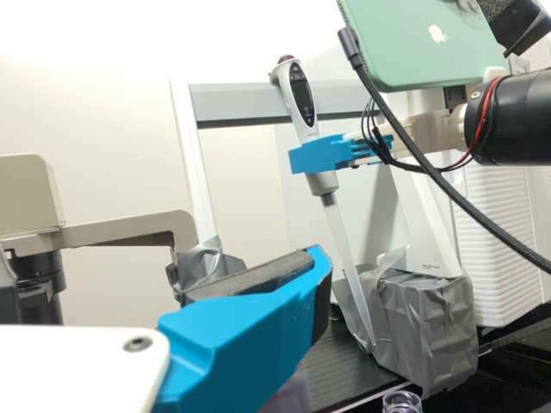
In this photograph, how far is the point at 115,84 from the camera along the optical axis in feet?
3.09

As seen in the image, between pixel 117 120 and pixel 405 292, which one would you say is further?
pixel 117 120

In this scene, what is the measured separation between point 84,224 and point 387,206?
0.41 metres

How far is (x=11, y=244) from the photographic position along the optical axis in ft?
1.01

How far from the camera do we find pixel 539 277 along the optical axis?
528mm

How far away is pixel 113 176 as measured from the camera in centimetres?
92.7

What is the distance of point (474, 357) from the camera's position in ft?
1.50

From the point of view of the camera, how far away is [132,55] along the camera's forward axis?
958 mm

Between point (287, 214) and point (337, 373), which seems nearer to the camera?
point (337, 373)

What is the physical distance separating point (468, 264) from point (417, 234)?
0.07m

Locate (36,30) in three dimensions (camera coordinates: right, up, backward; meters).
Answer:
(-0.565, 0.418, -0.897)

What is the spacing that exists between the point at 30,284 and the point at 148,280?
0.73 metres

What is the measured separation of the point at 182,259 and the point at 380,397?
282 mm

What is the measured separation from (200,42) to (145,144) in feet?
1.03

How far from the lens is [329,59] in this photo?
623 mm

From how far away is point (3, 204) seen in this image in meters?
0.31

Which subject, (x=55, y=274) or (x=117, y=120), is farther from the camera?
(x=117, y=120)

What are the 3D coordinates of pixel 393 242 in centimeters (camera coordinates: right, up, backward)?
(17.3, -5.2, -55.2)

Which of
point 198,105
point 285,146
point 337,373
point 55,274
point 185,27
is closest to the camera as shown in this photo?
point 55,274

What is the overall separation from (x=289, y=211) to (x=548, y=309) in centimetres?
46.3

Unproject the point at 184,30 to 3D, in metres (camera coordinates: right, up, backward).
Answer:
(-0.240, 0.468, -1.003)

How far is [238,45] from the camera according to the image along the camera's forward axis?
1.05 m

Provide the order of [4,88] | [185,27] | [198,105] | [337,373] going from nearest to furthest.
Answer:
[198,105]
[337,373]
[4,88]
[185,27]
